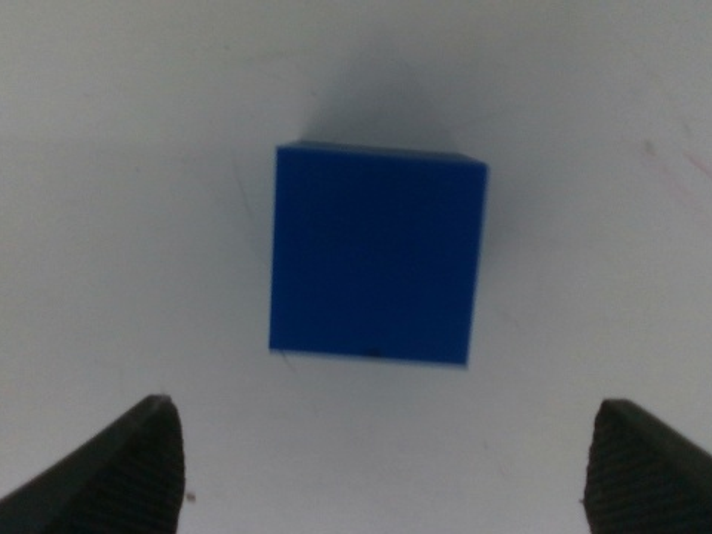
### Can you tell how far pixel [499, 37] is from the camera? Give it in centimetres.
19.9 centimeters

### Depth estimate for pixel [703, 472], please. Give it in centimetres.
9.1 centimeters

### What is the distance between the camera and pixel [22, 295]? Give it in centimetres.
21.1 centimeters

